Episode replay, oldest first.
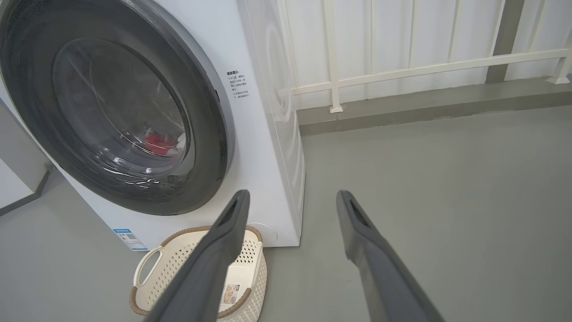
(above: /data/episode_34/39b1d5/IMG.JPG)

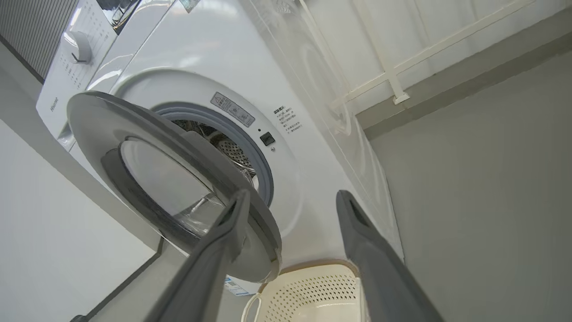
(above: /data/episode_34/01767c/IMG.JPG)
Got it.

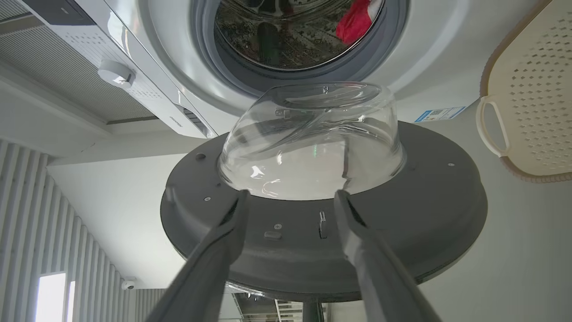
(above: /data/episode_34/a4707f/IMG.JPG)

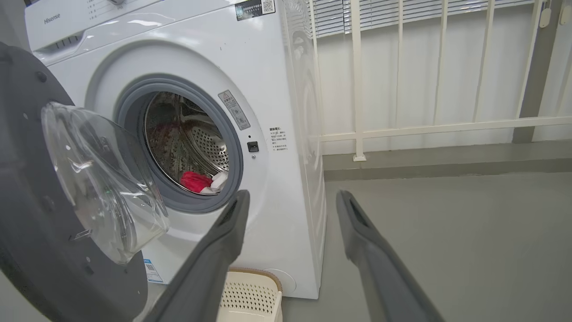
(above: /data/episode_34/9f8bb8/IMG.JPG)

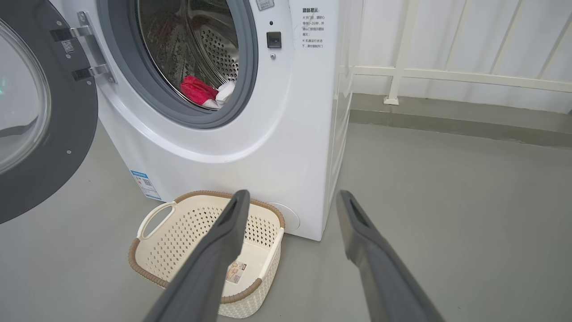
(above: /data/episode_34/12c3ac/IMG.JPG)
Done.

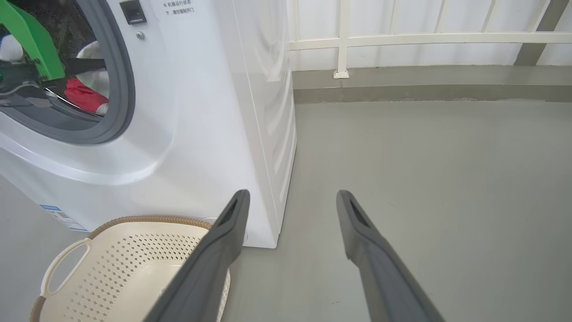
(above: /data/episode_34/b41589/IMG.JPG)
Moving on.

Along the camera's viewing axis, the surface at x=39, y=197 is 0.51 meters out.
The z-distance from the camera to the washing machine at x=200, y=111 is 0.28 meters.
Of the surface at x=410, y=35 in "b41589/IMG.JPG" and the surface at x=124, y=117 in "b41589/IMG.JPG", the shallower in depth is the surface at x=124, y=117 in "b41589/IMG.JPG".
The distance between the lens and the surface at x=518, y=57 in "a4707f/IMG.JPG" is 0.35 meters.
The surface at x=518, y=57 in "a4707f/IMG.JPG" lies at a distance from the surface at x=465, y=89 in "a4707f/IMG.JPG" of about 0.15 meters.
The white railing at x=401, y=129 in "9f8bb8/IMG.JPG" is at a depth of 1.27 meters.
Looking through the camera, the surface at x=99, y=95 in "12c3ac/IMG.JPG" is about 0.53 meters away.
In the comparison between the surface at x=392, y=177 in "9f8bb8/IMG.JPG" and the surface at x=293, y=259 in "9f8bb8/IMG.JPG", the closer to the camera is the surface at x=293, y=259 in "9f8bb8/IMG.JPG".
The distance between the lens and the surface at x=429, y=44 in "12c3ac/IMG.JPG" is 1.03 meters.
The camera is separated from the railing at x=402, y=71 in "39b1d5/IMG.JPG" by 1.18 meters.
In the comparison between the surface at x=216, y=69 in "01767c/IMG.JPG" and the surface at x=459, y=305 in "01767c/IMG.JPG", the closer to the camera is the surface at x=216, y=69 in "01767c/IMG.JPG".
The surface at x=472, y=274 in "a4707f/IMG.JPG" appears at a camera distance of 0.64 meters.
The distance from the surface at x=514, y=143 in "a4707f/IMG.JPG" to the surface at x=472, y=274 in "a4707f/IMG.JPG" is 0.49 meters.
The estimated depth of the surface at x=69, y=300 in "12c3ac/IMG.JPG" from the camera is 0.52 meters.
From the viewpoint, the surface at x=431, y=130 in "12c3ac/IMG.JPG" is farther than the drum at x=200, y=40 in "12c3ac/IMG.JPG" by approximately 0.31 meters.
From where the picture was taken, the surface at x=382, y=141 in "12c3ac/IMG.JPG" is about 1.02 meters away.
